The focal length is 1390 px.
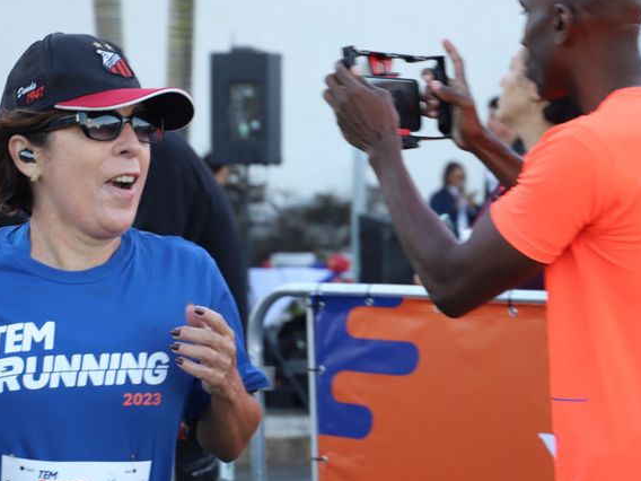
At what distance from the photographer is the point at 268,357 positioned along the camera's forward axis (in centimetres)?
1025

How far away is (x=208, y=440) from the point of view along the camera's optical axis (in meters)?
2.85

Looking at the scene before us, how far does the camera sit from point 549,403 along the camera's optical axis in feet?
11.9

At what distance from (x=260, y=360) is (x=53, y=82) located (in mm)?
1692

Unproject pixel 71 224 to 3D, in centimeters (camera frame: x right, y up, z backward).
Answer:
(-49, 3, -272)

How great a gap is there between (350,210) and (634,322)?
10.4 metres

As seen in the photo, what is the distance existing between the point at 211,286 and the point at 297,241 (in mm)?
10237

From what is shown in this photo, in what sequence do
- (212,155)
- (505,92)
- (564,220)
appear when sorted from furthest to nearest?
(212,155), (505,92), (564,220)

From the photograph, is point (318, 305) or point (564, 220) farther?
point (318, 305)

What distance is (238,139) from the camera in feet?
32.3

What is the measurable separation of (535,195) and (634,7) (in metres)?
0.40

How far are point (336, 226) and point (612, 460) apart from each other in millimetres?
10589

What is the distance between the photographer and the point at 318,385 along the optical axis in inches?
160

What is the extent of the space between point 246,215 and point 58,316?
25.3 feet

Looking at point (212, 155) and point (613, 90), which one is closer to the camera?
point (613, 90)

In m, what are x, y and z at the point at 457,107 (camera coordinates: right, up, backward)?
(0.31, 0.30, -3.10)

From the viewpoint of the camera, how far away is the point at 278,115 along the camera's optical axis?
10.1 metres

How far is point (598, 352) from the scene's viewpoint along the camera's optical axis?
238cm

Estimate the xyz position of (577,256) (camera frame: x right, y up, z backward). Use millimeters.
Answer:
(446, -29, -2422)

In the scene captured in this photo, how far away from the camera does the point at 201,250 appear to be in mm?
2892

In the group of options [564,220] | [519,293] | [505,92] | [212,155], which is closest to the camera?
[564,220]

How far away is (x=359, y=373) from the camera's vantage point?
13.0 feet

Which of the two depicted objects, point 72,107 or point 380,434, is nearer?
point 72,107
